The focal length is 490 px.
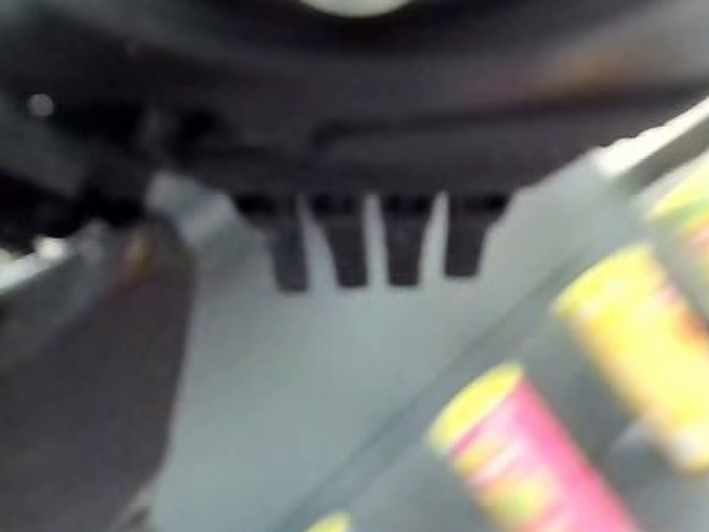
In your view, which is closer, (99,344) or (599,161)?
(99,344)

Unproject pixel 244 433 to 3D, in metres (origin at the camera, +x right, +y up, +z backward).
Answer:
(-0.109, -0.168, -0.494)

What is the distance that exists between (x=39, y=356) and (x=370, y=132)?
1.95 inches

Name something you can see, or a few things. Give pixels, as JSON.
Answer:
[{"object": "pink can", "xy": [541, 492]}]

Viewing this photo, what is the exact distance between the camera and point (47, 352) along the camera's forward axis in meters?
0.07

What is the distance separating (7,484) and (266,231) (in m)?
0.06

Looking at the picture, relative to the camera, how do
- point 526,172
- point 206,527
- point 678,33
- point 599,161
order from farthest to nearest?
point 599,161, point 206,527, point 526,172, point 678,33

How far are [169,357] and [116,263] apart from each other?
26 mm

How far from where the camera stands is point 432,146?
0.211 ft

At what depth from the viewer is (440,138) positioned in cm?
6.2

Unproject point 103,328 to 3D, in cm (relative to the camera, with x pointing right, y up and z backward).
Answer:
(-3.4, -0.9, -7.0)

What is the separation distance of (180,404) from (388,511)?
0.23 metres

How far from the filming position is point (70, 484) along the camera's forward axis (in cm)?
7.9

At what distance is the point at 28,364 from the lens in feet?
0.21

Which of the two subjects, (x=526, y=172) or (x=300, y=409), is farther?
(x=300, y=409)

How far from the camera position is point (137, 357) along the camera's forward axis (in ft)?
0.26

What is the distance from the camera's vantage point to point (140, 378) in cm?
8.2

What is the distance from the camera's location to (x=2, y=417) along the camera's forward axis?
65mm
